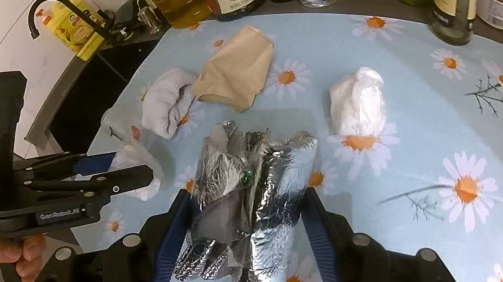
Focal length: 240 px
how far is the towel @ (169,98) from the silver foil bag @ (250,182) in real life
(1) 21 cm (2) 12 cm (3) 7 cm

1

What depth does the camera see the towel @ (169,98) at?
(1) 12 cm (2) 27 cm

2

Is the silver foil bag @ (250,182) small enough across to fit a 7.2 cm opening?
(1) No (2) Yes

2

